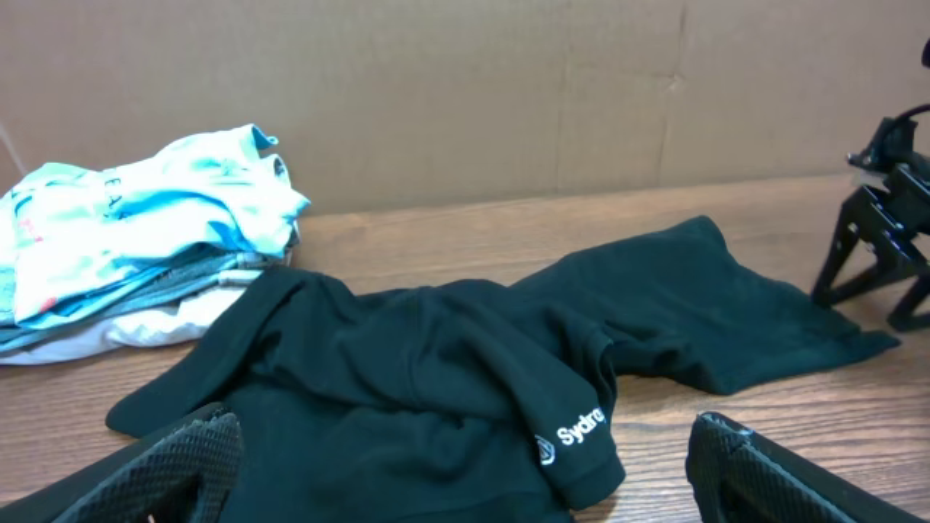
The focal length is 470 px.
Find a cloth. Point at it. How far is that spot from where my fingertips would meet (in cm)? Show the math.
Where the fingertips would meet: at (462, 430), depth ≈ 9.5 cm
Cloth: at (422, 398), depth ≈ 29.9 cm
Ahead = object depth - fingertip depth = 29.9 - 9.5 = 20.4 cm
Right of the fingertips ≈ -2.8 cm
Down from the fingertips ≈ 5.2 cm
Total distance = sqrt(ahead^2 + right^2 + down^2) = sqrt(20.4^2 + (-2.8)^2 + 5.2^2) = 21.2 cm
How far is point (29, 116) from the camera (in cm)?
54.0
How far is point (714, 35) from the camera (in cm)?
56.7
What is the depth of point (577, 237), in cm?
53.3
